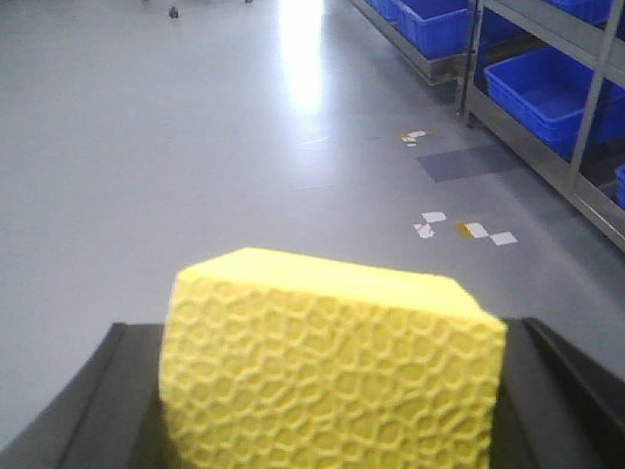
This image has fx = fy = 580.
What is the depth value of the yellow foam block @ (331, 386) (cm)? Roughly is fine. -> 9 centimeters or so.
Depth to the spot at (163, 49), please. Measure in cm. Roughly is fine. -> Depth: 299 centimeters.
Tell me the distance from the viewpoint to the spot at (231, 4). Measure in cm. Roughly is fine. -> The depth is 355 centimeters.
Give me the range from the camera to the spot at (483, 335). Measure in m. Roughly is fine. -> The camera is 0.09 meters from the spot at (483, 335).
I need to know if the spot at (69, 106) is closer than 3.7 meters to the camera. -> yes
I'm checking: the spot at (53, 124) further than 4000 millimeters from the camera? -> no
